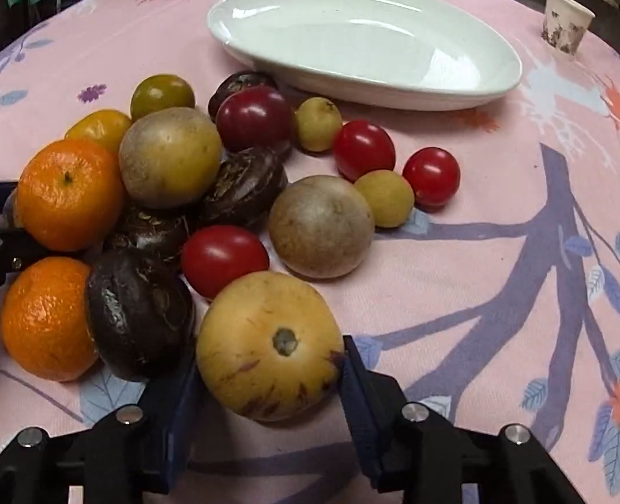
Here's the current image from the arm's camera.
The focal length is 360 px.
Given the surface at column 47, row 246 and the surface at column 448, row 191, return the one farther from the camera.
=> surface at column 448, row 191
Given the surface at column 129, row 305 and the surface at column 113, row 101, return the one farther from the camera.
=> surface at column 113, row 101
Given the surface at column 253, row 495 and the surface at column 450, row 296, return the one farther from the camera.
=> surface at column 450, row 296
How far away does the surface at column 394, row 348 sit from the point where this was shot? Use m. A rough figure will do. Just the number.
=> 0.13
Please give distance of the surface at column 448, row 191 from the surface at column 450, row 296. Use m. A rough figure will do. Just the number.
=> 0.05
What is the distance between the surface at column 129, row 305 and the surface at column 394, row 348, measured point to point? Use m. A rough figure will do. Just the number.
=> 0.09
